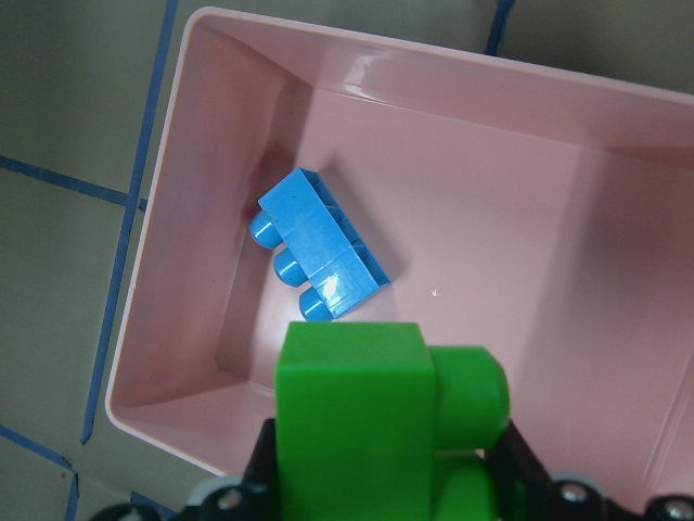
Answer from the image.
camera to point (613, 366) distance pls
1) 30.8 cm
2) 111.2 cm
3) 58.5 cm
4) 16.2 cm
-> 1
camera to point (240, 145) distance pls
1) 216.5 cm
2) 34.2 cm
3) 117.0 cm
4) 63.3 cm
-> 2
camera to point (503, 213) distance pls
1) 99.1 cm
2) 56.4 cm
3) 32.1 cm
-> 3
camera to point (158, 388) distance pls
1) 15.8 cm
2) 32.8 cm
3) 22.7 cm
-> 2
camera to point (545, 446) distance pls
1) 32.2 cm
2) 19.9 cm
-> 1
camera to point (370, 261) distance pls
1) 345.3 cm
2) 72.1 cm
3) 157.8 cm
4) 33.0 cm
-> 4
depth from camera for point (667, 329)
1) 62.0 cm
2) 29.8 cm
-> 2
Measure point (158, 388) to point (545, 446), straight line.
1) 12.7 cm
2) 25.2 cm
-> 2
